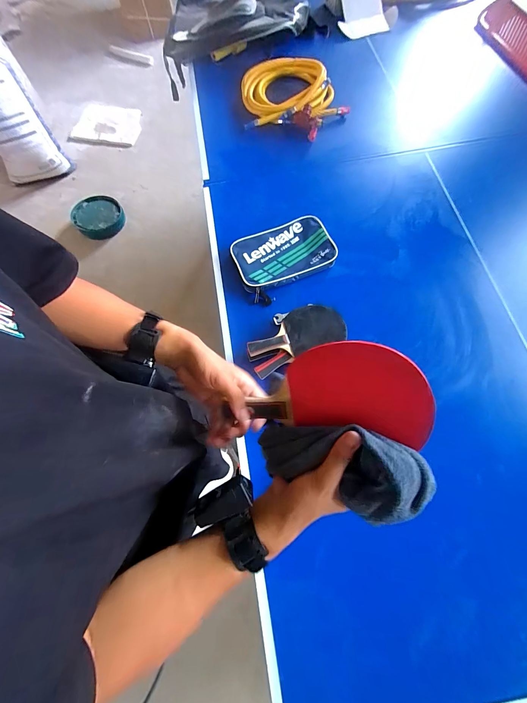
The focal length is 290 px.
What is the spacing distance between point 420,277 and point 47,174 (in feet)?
8.707

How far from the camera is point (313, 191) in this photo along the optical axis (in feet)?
3.221

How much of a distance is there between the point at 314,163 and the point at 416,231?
443 mm

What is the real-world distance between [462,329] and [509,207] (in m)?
0.726

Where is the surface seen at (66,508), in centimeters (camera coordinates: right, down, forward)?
(-13.3, 10.6, 19.4)

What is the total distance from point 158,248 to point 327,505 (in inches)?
78.19

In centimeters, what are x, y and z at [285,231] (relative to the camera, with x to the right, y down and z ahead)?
(6.5, -35.7, 85.8)

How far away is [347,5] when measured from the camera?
4.531 feet

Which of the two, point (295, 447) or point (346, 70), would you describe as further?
point (346, 70)

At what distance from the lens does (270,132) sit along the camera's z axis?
105.8 cm

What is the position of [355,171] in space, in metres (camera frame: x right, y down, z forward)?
(0.322, -0.627, 1.002)

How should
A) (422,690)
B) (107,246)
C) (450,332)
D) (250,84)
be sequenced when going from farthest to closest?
(107,246) → (250,84) → (450,332) → (422,690)

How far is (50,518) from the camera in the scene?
184 mm

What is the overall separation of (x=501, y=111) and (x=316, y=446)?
1647mm

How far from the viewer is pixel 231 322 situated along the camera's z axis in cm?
78.4

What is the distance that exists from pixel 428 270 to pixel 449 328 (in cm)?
17.6

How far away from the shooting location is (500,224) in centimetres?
113.9

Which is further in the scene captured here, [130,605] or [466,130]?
[466,130]

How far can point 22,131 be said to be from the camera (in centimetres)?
195.0

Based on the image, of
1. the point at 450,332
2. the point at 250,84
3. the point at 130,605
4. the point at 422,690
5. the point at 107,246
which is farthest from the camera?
the point at 107,246

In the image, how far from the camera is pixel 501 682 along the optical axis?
526 mm

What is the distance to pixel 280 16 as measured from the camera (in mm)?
1217

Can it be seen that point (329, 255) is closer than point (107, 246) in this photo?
Yes
